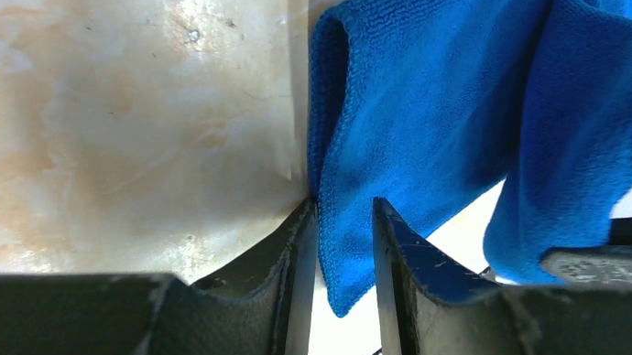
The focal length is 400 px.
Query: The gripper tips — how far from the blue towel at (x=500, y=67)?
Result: 9.6 centimetres.
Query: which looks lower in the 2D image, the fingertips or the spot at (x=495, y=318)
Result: The spot at (x=495, y=318).
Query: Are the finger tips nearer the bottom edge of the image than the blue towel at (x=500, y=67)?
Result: Yes.
